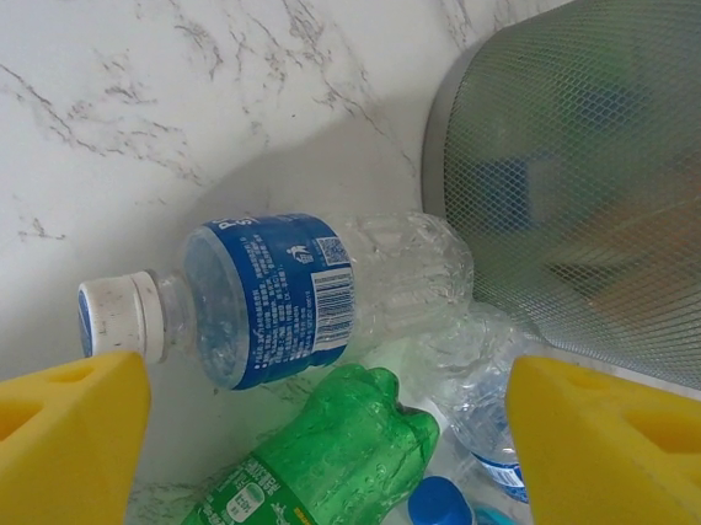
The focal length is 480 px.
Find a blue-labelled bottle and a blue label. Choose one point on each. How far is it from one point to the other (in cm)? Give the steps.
Blue-labelled bottle: pixel (268, 296), depth: about 15.8 cm
Blue label: pixel (293, 266), depth: about 16.6 cm
Difference across the image: about 1.2 cm
Depth difference = 16.6 - 15.8 = 0.8 cm
Straight-line distance = sqrt(difference across the image^2 + depth difference^2) = sqrt(1.2^2 + 0.8^2) = 1.4 cm
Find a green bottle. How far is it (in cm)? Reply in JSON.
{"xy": [353, 456], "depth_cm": 19.3}
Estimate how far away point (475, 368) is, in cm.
26.6
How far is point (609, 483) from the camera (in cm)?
6.2
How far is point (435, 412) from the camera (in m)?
0.297
